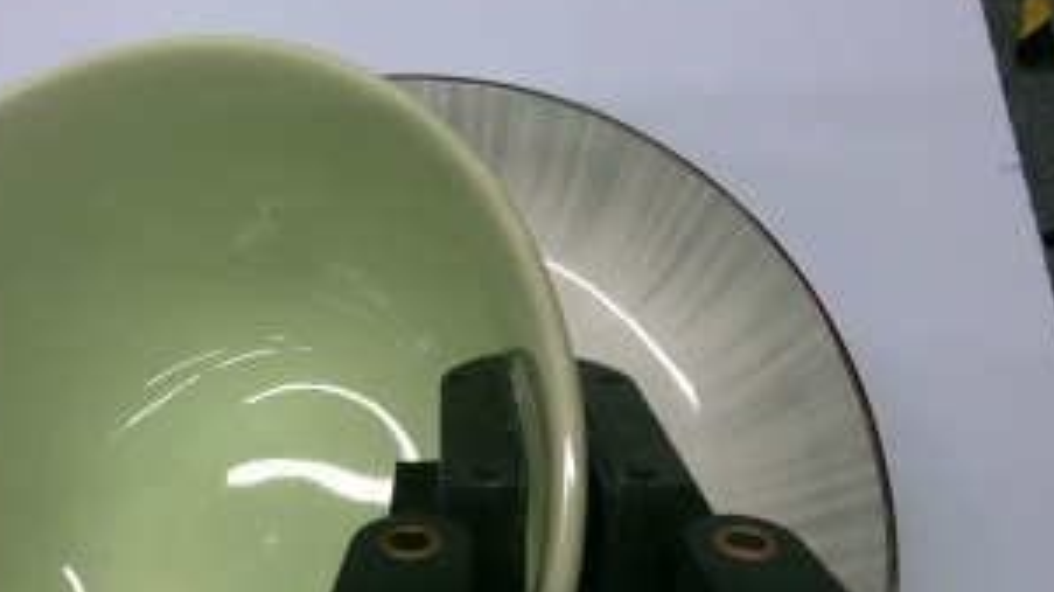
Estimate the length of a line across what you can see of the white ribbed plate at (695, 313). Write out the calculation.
Physical span ≈ 11.4 cm
Edges: (484, 81), (895, 544)
Apparent span = sqrt((895 - 484)^2 + (544 - 81)^2) = 619 px
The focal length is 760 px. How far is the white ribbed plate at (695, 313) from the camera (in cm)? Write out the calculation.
Distance from the camera = focal length * physical span / apparent span = 760 * 11.4 / 619 = 14.0 cm
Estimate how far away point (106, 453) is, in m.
0.14
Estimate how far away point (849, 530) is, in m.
0.12
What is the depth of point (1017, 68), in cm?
88.1
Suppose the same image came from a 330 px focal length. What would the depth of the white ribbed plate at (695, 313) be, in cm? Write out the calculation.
Distance from the camera = focal length * physical span / apparent span = 330 * 11.4 / 619 = 6.1 cm
